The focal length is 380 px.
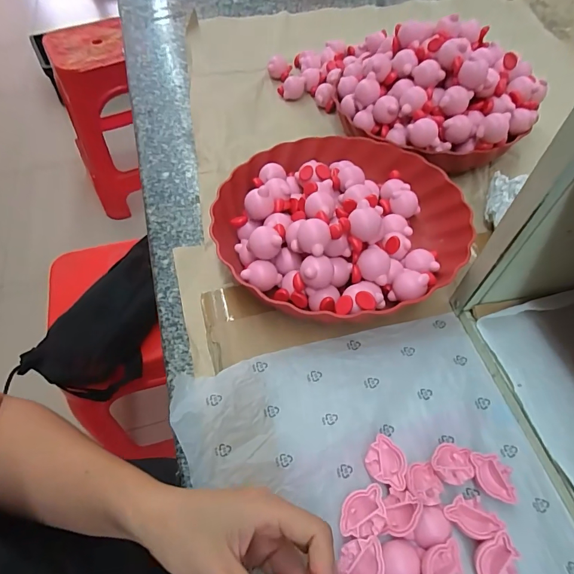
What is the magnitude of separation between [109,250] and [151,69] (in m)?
0.320

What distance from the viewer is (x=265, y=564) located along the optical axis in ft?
0.745

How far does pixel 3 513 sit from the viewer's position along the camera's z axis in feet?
0.886

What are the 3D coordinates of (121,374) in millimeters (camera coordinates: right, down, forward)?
(-259, 138, 590)

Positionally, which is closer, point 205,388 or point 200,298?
point 205,388

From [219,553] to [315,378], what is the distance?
144 millimetres

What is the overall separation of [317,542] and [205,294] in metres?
0.239

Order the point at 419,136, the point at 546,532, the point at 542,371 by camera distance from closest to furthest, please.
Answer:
the point at 546,532 < the point at 542,371 < the point at 419,136

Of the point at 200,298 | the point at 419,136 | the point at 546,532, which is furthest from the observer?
the point at 419,136

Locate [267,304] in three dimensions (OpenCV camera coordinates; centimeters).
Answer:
(-1.8, 1.8, 36.3)

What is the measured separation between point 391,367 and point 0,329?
5.015 ft

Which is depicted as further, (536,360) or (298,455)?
(536,360)

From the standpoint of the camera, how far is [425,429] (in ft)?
0.954

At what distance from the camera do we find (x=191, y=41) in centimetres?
70.2

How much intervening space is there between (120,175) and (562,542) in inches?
61.38

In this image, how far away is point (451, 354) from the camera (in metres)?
0.328

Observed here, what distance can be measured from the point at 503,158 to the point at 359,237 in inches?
11.07

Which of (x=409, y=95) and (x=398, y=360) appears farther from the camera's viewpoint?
(x=409, y=95)

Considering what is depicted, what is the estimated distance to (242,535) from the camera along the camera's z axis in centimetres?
20.0

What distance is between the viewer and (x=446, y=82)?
45.6 centimetres

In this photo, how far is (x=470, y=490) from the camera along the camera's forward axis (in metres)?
0.264

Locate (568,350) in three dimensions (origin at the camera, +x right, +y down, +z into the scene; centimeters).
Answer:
(23.5, 5.4, 31.6)

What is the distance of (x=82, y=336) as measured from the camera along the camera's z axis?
0.586 m
